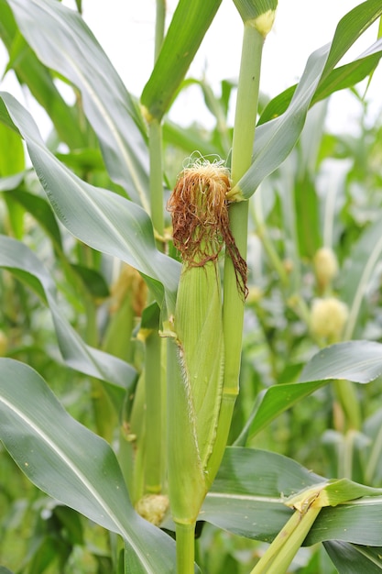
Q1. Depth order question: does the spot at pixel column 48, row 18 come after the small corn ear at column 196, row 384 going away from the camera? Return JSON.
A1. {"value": true}

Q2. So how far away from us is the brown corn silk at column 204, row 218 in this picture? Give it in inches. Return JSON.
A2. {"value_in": 31.6}

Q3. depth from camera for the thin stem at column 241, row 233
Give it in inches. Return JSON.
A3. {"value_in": 32.2}

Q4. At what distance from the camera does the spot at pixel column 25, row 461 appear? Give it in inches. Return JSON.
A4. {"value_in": 34.1}

